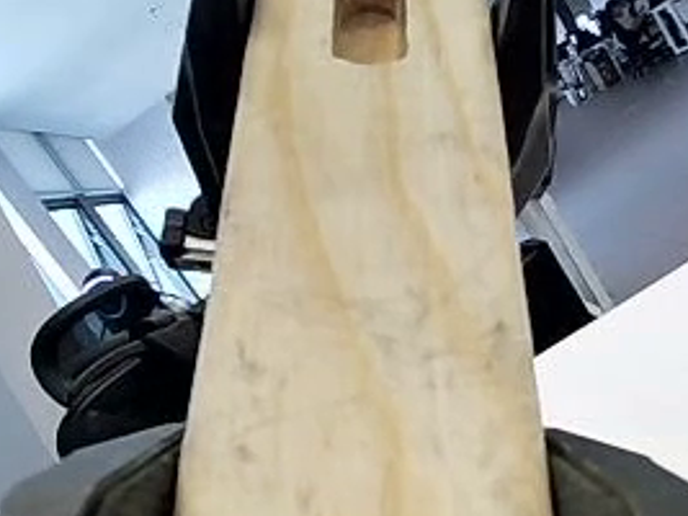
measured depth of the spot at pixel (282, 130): 116 mm
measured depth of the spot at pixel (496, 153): 113 mm
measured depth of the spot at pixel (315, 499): 80 mm
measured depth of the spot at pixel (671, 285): 769 mm
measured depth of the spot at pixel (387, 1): 139 mm
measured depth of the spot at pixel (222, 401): 88 mm
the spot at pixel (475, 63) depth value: 124 mm
